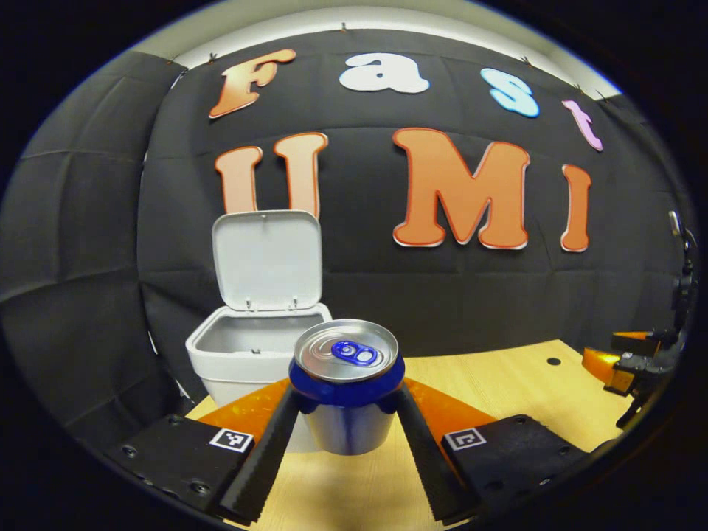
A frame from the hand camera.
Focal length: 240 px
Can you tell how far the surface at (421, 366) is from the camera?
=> Approximately 62.7 cm.
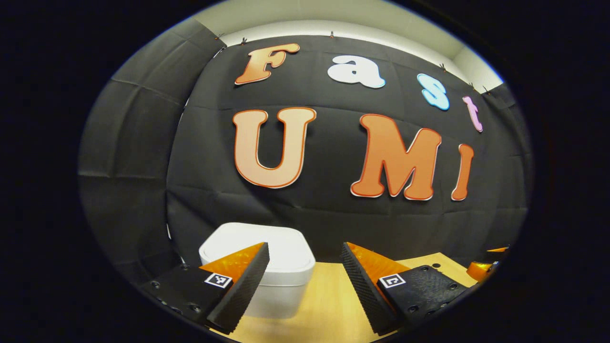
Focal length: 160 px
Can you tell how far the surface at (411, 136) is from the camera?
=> Approximately 45.4 cm.
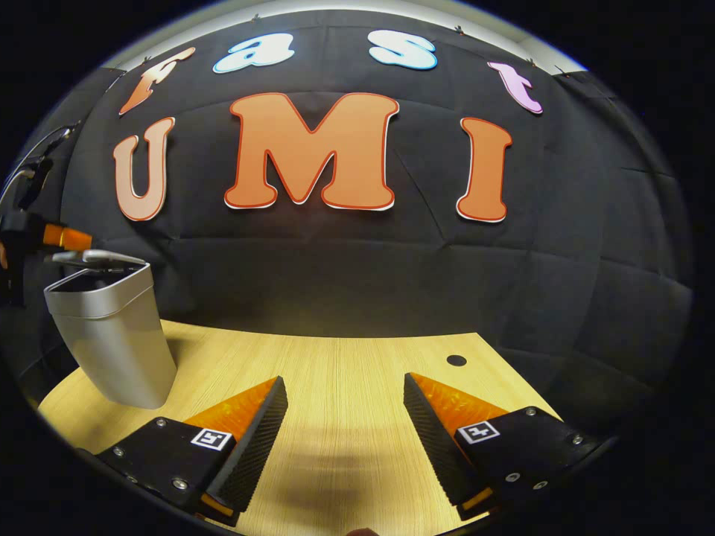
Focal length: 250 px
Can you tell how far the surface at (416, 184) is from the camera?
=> Approximately 47.7 cm.
